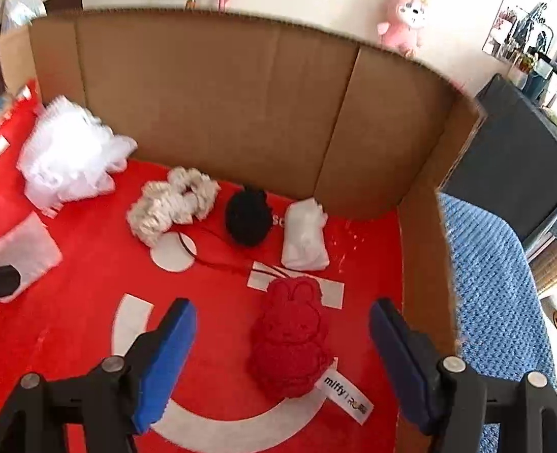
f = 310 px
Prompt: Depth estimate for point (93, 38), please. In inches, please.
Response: 6.8 inches

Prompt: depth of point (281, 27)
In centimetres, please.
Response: 15.6 centimetres

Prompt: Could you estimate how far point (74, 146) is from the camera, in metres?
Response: 0.180 metres

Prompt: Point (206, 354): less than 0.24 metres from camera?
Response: yes

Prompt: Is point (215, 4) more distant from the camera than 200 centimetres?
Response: no

